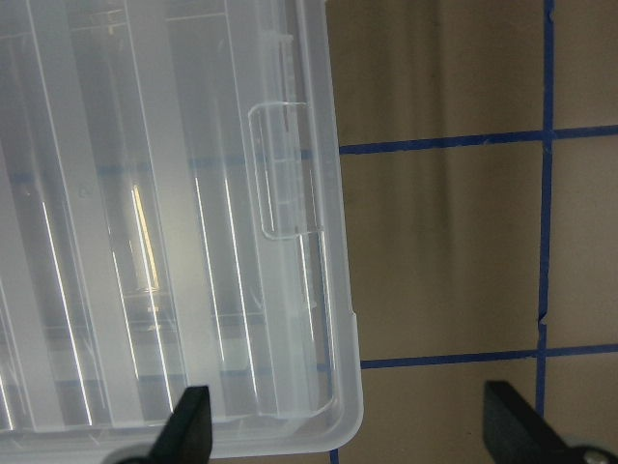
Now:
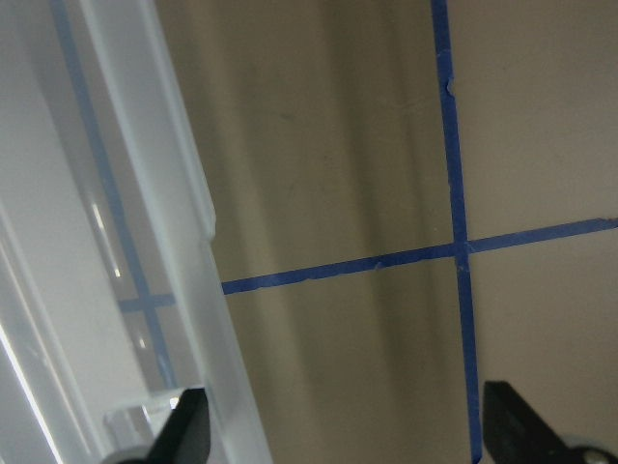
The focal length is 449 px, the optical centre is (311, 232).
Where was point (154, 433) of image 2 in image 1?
[300, 260]
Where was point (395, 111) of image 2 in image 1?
[512, 28]
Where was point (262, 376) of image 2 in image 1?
[388, 223]
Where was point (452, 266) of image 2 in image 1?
[540, 148]
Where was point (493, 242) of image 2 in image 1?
[571, 132]
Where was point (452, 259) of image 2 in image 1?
[540, 142]
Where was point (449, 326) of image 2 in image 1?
[532, 196]
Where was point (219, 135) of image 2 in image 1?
[390, 33]
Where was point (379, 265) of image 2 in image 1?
[487, 141]
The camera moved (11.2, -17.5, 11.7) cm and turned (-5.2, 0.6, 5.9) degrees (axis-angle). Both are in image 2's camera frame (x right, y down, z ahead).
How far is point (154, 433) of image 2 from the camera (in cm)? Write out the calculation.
In image 1: (300, 260)
Lens distortion: small
With the camera's turn undone = (300, 260) rotated by (5.2, -0.6, -5.9) degrees = (296, 221)
Shift in y = 221 - 433 = -212 px
Pixels from centre = 221 - 232 = -11 px
Depth = (focal length * move down - pixels from centre * move ahead) / shift = (449 * (-17.5) - (-11) * 11.7) / (-212) = (-7857.5 - (-128.7)) / (-212) = -7728.8 / (-212) = 36.5 cm
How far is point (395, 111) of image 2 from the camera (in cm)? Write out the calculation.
In image 1: (512, 28)
Lens distortion: small
With the camera's turn undone = (512, 28) rotated by (5.2, -0.6, -5.9) degrees = (491, -43)
Shift in y = -43 - 111 = -154 px
Pixels from centre = -43 - 232 = -275 px
Depth = (focal length * move down - pixels from centre * move ahead) / shift = (449 * (-17.5) - (-275) * 11.7) / (-154) = (-7857.5 - (-3217.5)) / (-154) = -4640 / (-154) = 30.1 cm
